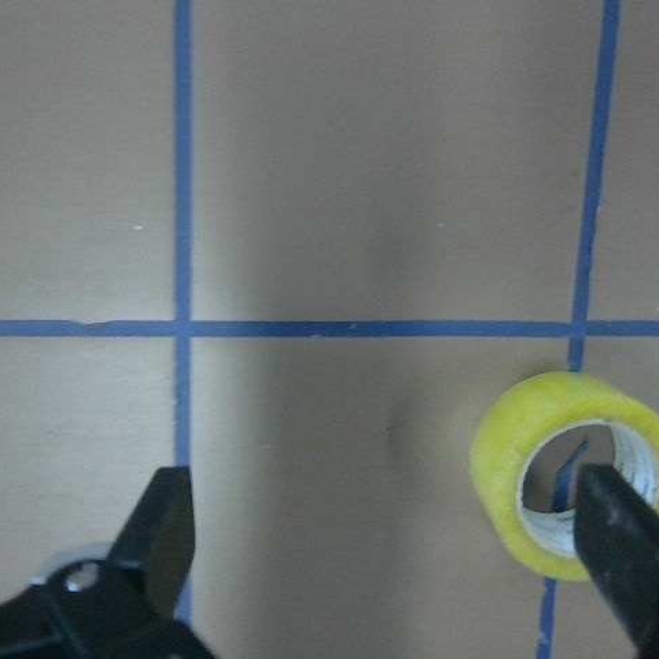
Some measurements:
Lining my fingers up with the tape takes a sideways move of 10 cm right.
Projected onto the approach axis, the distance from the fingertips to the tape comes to 20 cm.
